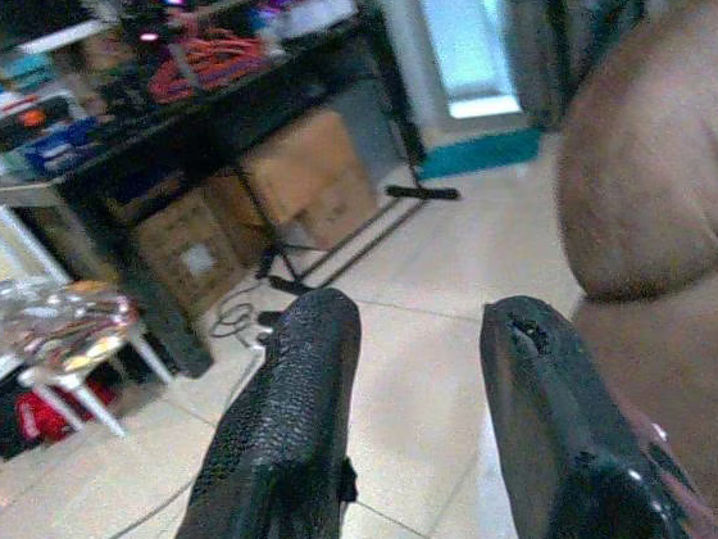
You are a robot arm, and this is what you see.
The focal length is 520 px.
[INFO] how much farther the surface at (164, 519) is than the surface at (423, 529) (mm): 251
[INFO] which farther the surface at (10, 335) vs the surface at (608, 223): surface at (10, 335)
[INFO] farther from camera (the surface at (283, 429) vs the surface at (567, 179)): surface at (567, 179)
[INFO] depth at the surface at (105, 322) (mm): 1471
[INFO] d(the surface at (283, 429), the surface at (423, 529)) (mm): 1038
